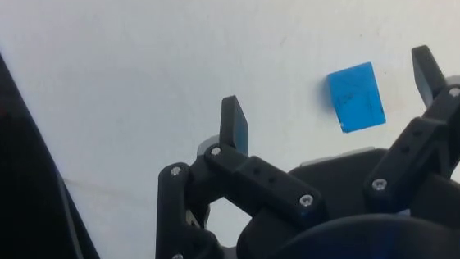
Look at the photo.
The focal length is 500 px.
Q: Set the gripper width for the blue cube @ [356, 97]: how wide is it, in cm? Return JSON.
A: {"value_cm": 4.9}
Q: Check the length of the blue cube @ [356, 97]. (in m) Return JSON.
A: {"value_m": 0.069}
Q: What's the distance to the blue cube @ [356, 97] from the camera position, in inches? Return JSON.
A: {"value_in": 20.7}
